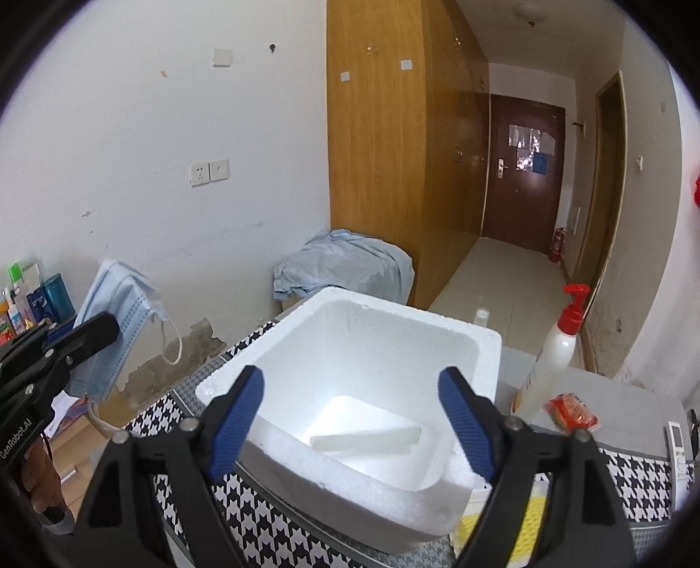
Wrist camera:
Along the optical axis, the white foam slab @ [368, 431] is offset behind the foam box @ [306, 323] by 0.05 m.
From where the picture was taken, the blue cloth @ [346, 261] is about 1.32 m away.
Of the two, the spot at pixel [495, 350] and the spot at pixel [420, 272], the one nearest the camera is the spot at pixel [495, 350].
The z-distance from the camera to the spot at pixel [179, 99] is 0.64 m.
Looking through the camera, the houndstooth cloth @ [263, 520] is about 0.19 m away.
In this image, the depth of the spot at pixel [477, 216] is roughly 2.85 m.
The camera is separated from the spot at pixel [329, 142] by 1.37 m.
